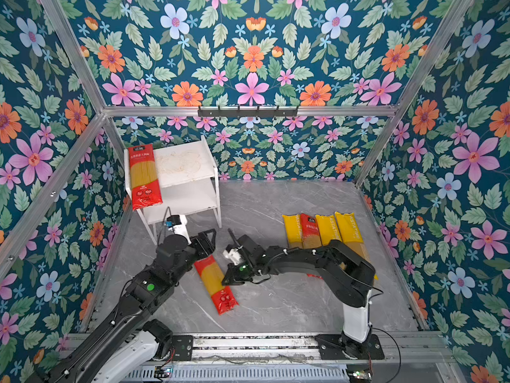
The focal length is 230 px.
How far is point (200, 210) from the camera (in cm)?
92.0
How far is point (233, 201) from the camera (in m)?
1.146
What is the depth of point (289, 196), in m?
1.171
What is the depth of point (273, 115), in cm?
93.9
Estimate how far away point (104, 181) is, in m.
1.016
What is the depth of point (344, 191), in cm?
119.4
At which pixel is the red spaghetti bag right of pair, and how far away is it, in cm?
(145, 187), 72.1 cm
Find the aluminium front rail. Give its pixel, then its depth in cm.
(304, 347), 76.5 cm
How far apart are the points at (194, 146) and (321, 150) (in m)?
0.615
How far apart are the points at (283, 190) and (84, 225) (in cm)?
88.9
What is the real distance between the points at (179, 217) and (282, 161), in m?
0.697
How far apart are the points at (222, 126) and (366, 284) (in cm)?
81.7
